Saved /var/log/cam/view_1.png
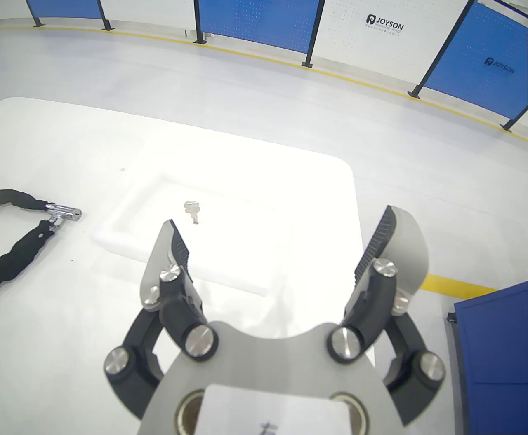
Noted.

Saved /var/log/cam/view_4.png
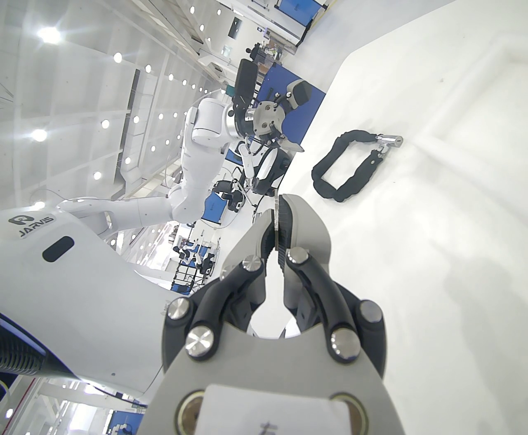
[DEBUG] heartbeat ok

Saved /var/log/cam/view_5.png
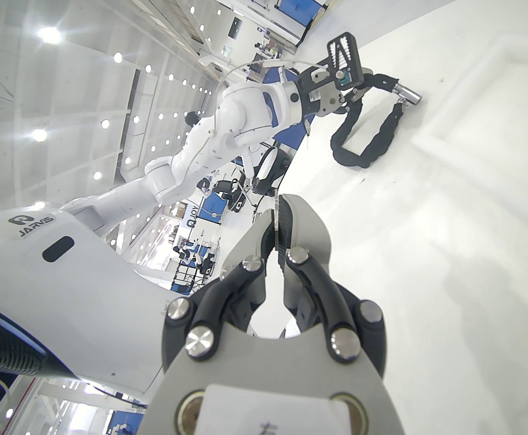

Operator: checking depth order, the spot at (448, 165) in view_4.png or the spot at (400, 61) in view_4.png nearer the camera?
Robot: The spot at (448, 165) in view_4.png.
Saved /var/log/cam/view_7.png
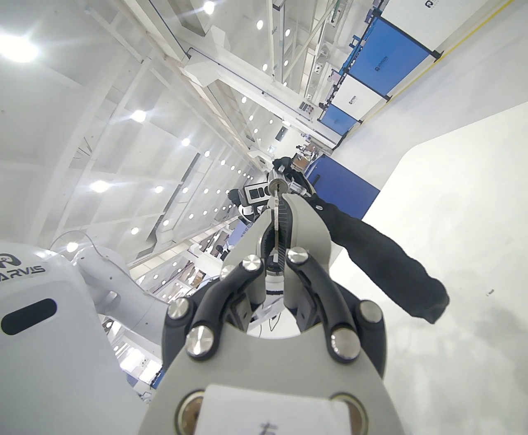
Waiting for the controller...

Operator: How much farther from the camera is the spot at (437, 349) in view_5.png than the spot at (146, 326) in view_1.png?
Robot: 116mm.
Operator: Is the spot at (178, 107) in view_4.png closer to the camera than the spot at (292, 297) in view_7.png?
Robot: Nope.
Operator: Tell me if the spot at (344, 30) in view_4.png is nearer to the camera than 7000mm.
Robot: Yep.
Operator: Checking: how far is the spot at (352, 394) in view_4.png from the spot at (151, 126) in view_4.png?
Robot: 6384mm.
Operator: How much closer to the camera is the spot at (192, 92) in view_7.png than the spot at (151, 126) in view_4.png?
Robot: 1236mm.
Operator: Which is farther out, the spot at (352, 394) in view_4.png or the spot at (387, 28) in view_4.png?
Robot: The spot at (387, 28) in view_4.png.
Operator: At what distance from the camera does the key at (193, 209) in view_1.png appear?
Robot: 318mm.
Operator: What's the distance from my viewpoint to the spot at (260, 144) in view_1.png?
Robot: 489mm.
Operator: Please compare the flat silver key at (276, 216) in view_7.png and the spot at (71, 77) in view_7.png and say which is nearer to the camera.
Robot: The flat silver key at (276, 216) in view_7.png.
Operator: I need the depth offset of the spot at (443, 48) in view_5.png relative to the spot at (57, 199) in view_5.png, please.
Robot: -2999mm.
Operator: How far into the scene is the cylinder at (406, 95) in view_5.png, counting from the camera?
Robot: 333mm.
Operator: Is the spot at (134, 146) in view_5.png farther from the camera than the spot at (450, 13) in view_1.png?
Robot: Yep.
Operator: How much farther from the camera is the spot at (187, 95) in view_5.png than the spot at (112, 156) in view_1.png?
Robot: 5519mm.
